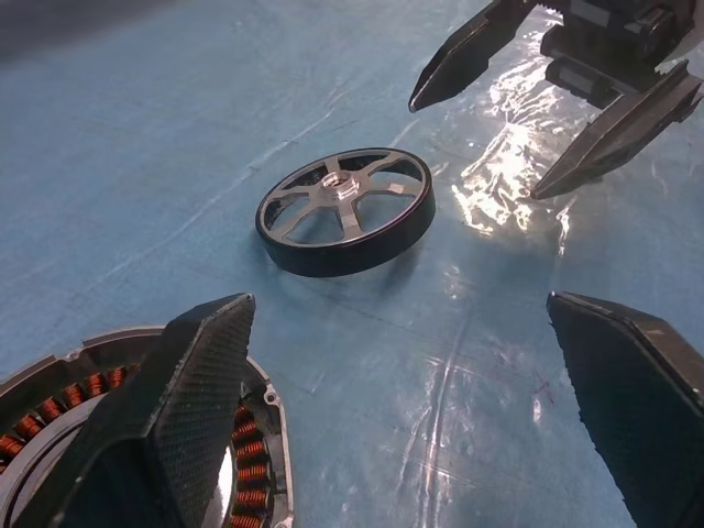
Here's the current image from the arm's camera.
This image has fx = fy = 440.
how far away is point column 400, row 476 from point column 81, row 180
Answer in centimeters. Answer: 24.4 cm
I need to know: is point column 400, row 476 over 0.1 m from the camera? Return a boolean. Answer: true
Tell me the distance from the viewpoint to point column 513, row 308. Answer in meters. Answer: 0.194 m
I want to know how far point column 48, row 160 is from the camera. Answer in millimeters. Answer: 273 mm
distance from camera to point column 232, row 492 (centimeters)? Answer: 12.7 cm
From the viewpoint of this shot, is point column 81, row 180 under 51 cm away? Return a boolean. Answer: true
